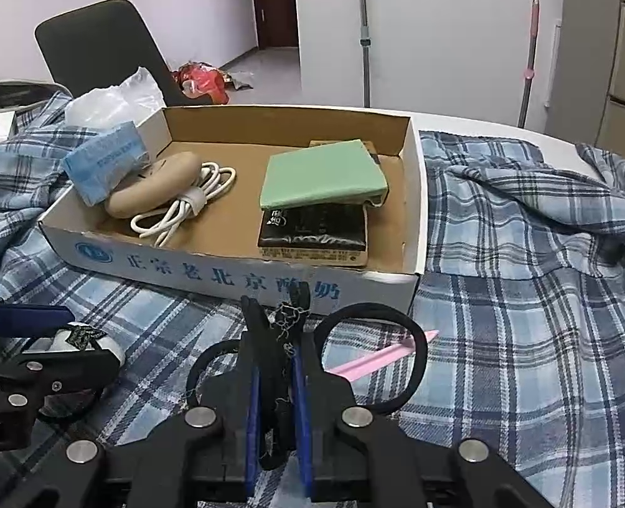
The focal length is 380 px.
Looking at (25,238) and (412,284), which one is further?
(25,238)

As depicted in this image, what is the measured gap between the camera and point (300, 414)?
0.09 metres

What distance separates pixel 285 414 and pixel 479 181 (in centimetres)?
27.7

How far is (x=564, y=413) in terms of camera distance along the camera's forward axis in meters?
0.14

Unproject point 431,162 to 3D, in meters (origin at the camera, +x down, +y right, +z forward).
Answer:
(-0.082, 0.110, 0.332)

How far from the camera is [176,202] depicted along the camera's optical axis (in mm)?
246

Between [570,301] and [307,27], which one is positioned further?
[307,27]

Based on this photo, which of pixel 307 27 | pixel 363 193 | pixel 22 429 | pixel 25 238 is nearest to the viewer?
pixel 22 429

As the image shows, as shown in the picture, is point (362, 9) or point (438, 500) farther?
point (362, 9)

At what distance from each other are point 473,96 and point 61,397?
1.42 metres

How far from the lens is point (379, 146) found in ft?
1.05

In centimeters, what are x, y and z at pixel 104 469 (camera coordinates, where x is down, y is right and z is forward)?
(4.6, -4.2, 6.2)

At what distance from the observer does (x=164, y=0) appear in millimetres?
2130

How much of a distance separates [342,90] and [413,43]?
1.065 feet

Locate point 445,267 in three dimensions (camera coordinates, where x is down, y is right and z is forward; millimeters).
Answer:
(9, 86, 236)

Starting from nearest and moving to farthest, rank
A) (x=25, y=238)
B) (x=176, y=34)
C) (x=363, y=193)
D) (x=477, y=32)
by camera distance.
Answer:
1. (x=363, y=193)
2. (x=25, y=238)
3. (x=477, y=32)
4. (x=176, y=34)

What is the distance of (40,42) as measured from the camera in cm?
74.2

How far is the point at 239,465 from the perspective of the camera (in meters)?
0.07

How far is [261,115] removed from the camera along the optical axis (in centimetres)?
32.4

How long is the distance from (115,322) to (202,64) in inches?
97.42

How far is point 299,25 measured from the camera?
120.6cm

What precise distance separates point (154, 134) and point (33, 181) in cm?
12.7

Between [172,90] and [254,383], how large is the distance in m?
1.08
